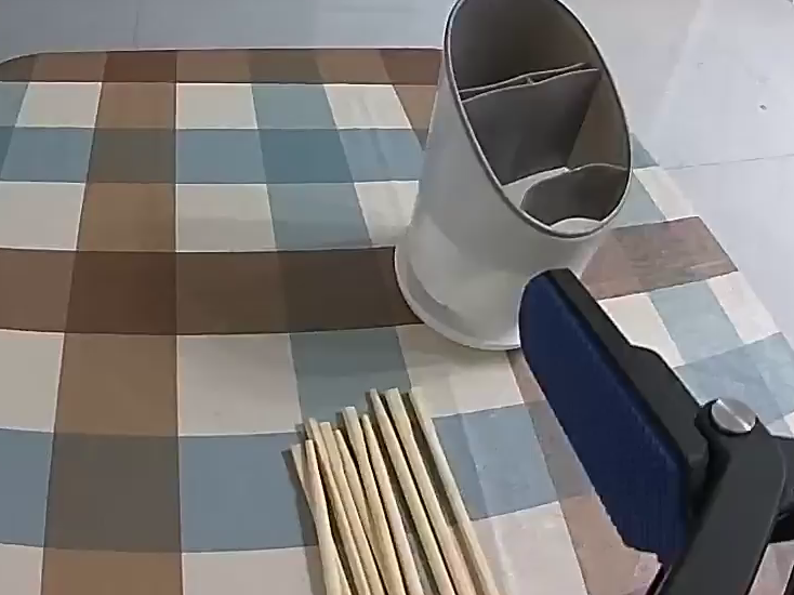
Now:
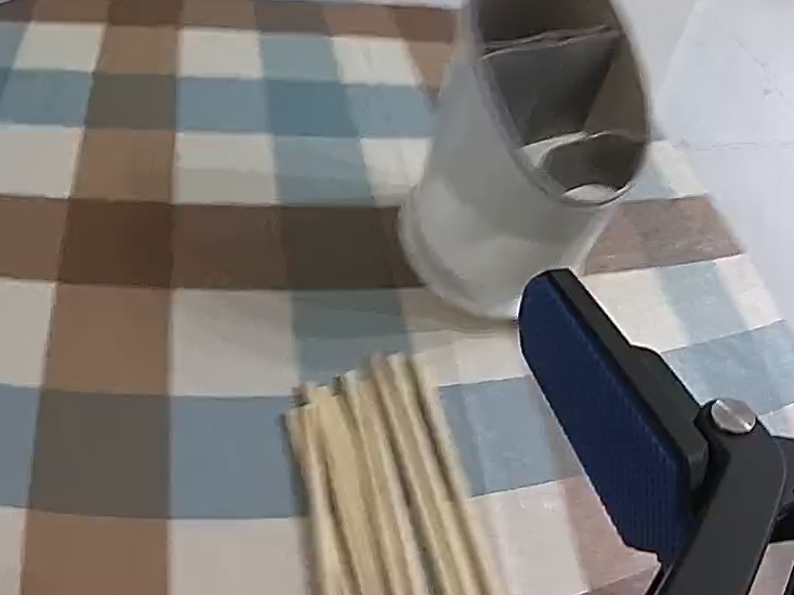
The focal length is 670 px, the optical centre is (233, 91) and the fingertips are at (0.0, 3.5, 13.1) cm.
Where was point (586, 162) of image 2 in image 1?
[571, 195]
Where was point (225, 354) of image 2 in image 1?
[230, 394]
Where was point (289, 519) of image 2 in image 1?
[297, 548]
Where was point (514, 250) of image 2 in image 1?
[504, 283]
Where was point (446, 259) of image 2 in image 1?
[439, 295]
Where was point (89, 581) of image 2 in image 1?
out of view
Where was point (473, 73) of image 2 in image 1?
[458, 115]
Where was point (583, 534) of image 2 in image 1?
[586, 552]
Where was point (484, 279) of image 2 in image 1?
[477, 313]
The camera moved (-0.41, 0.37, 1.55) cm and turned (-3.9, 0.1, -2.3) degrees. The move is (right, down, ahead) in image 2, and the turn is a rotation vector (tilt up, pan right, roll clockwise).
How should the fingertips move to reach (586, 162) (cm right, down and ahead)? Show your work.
In image 1: (571, 195)
Lens distortion: too large to triangulate
Depth ≈ 29.1 cm
Right of the camera ≈ 17.2 cm
Down from the camera ≈ 3.5 cm
Offset = (right, down, depth) - fingertips = (17.2, 3.5, 29.1) - (0.0, 3.5, 13.1) = (17.2, 0.0, 16.0) cm
Would closing now pinch that exact spot? no
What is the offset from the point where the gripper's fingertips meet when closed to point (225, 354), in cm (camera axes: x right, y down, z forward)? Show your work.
In image 1: (230, 394)
Lens distortion: too large to triangulate
Depth ≈ 30.8 cm
Right of the camera ≈ -0.4 cm
Down from the camera ≈ 12.8 cm
Offset = (right, down, depth) - fingertips = (-0.4, 12.8, 30.8) - (0.0, 3.5, 13.1) = (-0.4, 9.3, 17.7) cm
Would closing now pinch that exact spot? no
